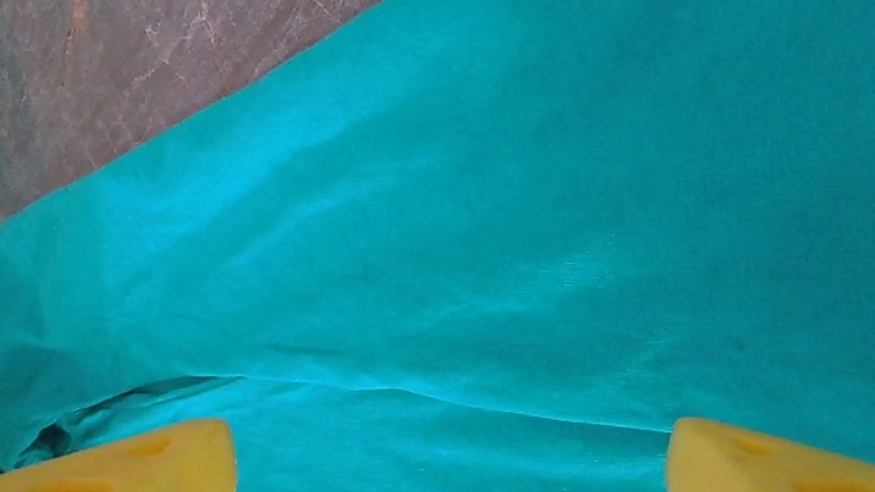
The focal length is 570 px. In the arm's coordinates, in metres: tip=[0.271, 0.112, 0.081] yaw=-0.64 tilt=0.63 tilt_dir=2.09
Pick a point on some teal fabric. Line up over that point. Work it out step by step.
Teal fabric: pixel (559, 253)
Going straight down, the gripper lands at: (586, 326)
Gap right in the image ≈ -0.009 m
Gap up in the image ≈ 0.018 m
Image right, in the arm's axes = (cos(yaw), sin(yaw)) = (cos(-0.64), sin(-0.64)) = (0.802, -0.597)
Image up, in the arm's axes = (-sin(yaw), cos(yaw)) = (0.597, 0.802)
Move = gap right * image right + gap up * image up = -0.009 * (0.802, -0.597) + 0.018 * (0.597, 0.802) = (0.004, 0.020) m
New position = tip + move = (0.271, 0.112) + (0.004, 0.020) = (0.275, 0.132) m
Length of the move = sqrt(0.004^2 + 0.020^2) = 0.02040 m
Lined up before the move (within 0.02 m)? 0.02040 >= 0.02, so no
